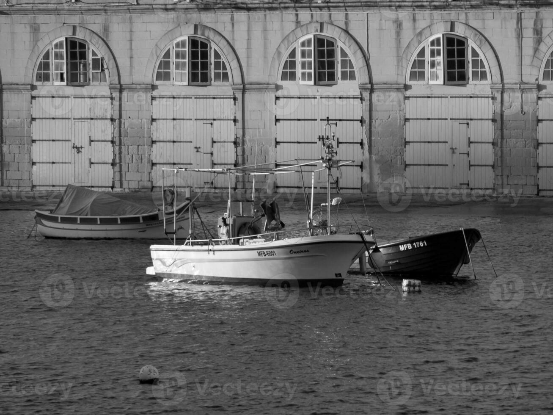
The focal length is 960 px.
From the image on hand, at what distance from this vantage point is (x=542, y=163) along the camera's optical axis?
36781 mm

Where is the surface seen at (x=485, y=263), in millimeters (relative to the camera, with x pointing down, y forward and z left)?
(1446, 24734, -5402)

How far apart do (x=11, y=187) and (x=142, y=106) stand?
6358 millimetres

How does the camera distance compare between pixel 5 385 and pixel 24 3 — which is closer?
pixel 5 385

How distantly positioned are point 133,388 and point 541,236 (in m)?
17.2

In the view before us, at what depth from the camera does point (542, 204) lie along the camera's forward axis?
35594 millimetres

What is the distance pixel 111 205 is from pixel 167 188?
22.2ft

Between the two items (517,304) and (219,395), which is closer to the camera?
(219,395)

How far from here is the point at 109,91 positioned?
126ft

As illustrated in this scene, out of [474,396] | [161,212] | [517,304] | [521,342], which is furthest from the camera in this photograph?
[161,212]

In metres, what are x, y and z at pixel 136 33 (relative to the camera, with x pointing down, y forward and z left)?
(-6.88, 37.97, 5.56)

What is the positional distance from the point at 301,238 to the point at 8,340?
6.85 metres

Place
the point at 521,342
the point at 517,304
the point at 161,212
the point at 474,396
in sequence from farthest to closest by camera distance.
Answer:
the point at 161,212, the point at 517,304, the point at 521,342, the point at 474,396

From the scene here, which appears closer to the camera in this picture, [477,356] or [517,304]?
[477,356]

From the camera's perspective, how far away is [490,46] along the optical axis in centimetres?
3653

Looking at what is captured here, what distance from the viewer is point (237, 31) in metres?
37.5

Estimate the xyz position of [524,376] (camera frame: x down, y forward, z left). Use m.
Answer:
(2.65, 15.09, -3.90)

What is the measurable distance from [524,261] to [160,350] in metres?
11.6

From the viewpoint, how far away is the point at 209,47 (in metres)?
37.7

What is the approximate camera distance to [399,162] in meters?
37.3

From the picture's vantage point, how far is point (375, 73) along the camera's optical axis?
37.1 metres

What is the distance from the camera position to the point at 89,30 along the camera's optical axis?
125 ft

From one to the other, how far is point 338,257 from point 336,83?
16993 millimetres
